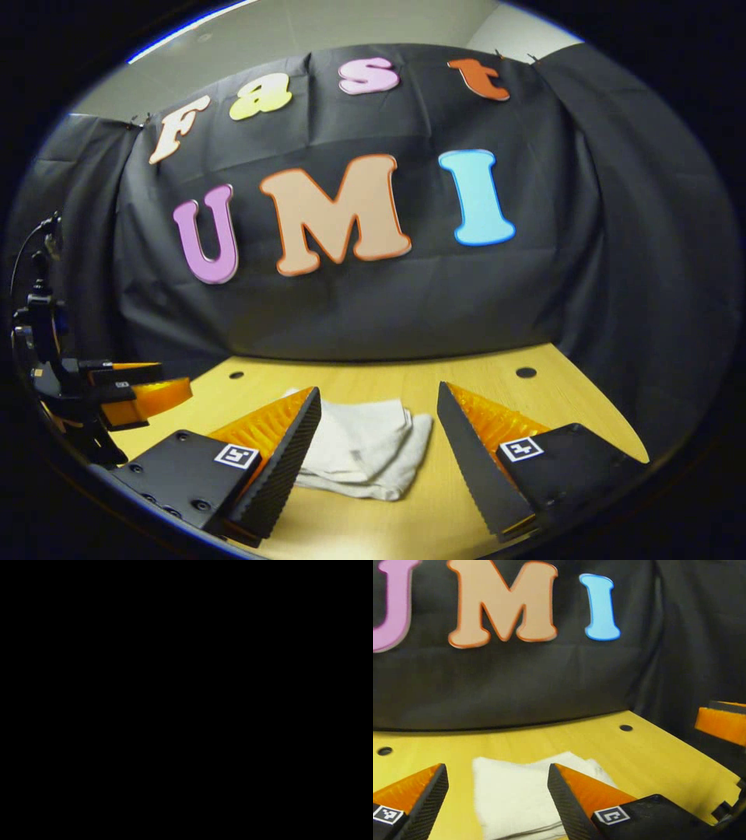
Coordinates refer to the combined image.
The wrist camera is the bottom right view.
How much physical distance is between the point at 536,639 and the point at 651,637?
49.0 centimetres

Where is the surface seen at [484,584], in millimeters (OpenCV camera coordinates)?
(-175, -343, 408)

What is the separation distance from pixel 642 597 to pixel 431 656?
75.7cm

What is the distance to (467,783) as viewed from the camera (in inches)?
16.30

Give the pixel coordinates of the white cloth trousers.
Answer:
[516,802]

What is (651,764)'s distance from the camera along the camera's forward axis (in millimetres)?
559

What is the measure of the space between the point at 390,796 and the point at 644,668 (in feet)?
2.888

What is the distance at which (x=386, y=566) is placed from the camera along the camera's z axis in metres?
0.239

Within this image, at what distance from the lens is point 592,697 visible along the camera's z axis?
2.439 feet

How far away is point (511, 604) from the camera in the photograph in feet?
1.535

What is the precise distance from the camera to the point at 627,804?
0.085 metres

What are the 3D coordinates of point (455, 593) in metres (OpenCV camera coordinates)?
(-0.248, -0.310, 0.386)

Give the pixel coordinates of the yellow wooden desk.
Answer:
[662,758]

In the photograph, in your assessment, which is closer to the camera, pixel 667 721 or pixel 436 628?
pixel 436 628

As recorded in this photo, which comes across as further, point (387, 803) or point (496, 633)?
point (496, 633)

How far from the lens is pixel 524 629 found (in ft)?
1.692

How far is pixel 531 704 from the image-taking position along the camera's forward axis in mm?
636

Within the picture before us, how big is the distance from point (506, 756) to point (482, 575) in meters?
0.580

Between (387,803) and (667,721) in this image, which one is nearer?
(387,803)
